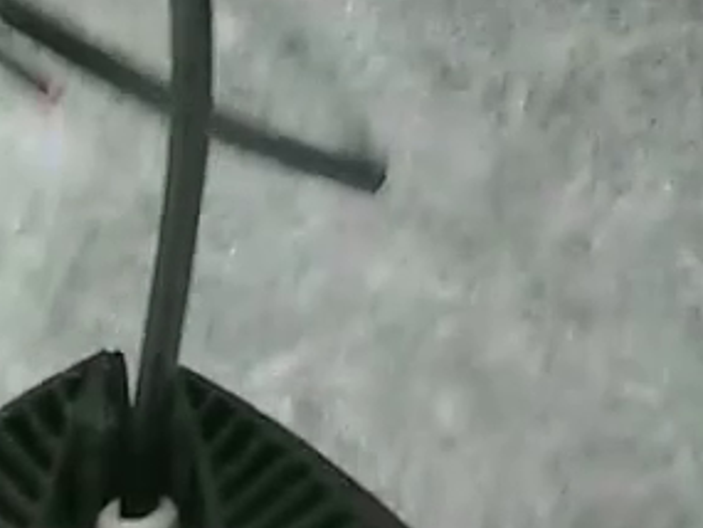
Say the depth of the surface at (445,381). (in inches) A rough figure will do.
About 9 in.
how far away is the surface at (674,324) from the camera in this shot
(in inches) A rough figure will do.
The depth is 9 in.
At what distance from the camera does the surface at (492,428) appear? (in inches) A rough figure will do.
Somewhere near 9 in.
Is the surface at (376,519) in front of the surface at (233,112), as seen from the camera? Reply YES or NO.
YES
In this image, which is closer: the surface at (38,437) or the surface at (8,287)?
The surface at (38,437).
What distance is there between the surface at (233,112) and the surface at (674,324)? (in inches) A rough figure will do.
4 in
